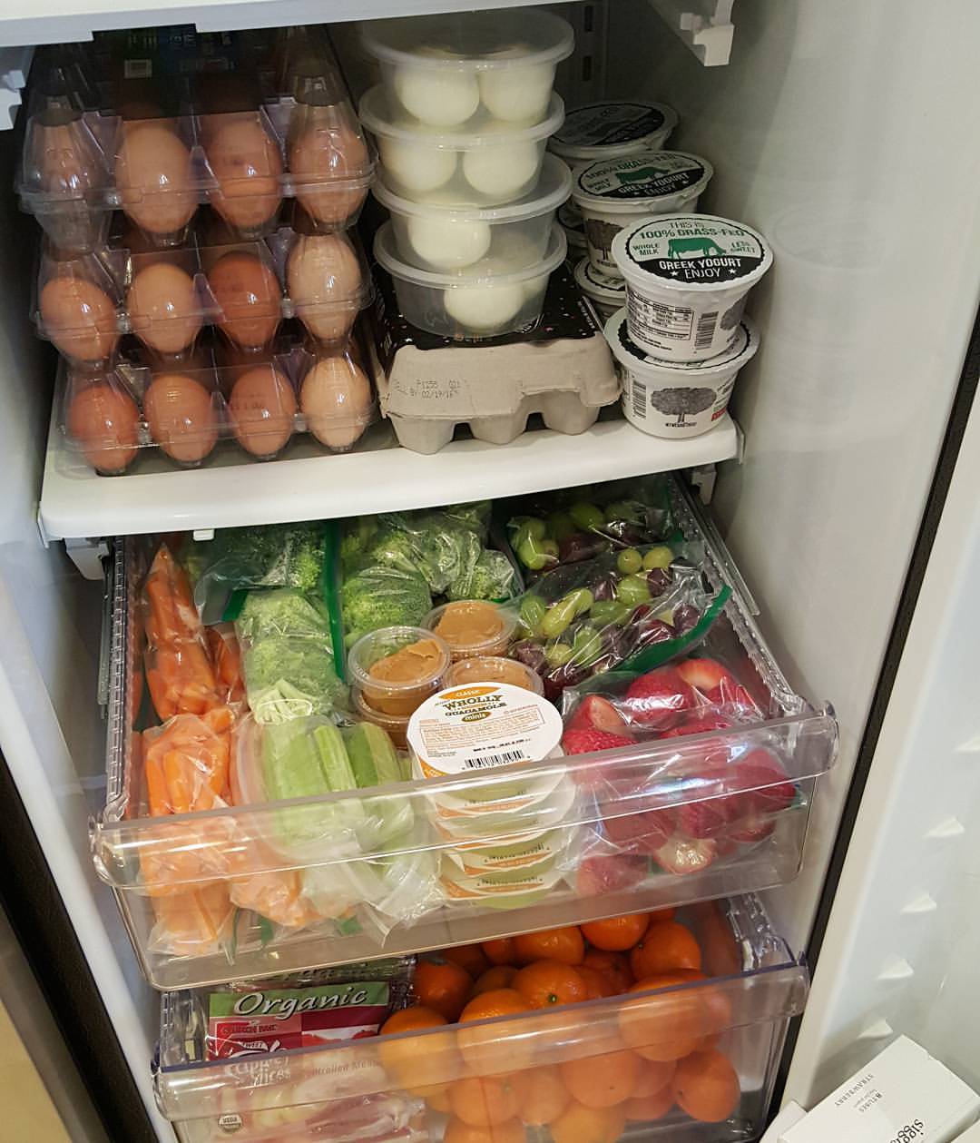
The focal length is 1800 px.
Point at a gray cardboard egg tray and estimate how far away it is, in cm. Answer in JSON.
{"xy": [493, 371], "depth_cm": 103.6}
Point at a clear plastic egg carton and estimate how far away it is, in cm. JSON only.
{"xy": [190, 133], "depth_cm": 96.8}
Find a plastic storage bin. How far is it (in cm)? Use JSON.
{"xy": [441, 922], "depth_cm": 105.7}
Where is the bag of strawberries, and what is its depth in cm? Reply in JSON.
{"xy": [679, 776], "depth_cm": 101.1}
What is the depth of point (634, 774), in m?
1.01
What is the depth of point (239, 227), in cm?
98.9
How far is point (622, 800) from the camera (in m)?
1.01
